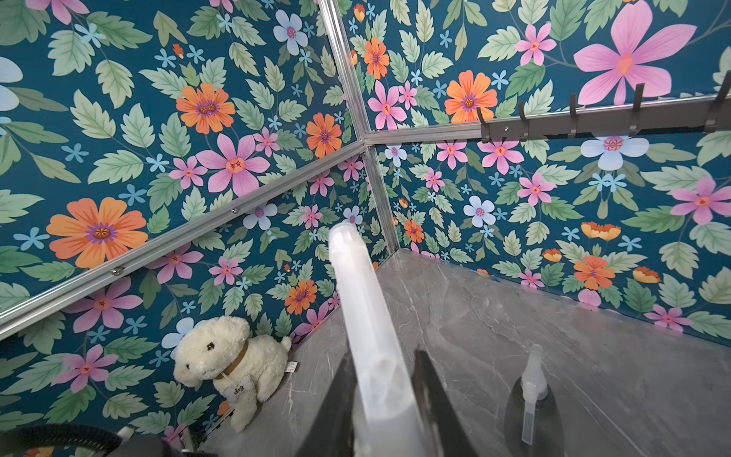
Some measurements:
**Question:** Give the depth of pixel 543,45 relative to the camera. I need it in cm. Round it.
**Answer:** 43

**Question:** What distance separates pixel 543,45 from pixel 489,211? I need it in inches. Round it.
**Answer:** 13

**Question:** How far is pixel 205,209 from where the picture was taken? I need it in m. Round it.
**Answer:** 0.55

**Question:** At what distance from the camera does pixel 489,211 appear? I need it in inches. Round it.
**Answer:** 26

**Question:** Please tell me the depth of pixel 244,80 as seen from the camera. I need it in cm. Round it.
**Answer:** 57

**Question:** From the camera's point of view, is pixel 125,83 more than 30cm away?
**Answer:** yes

